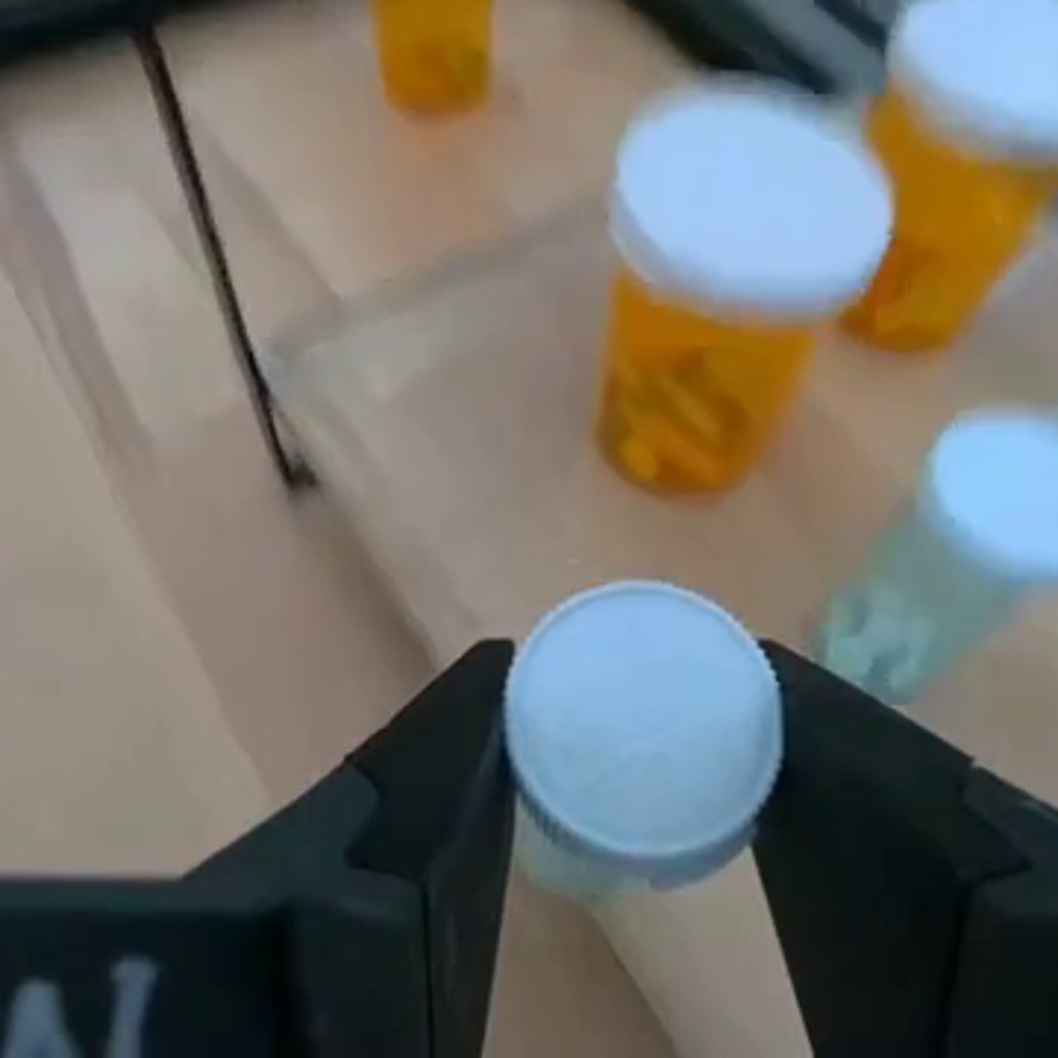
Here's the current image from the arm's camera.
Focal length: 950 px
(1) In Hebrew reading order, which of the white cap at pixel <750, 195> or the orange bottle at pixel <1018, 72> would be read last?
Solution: the white cap
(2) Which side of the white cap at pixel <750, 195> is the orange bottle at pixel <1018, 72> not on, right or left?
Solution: left
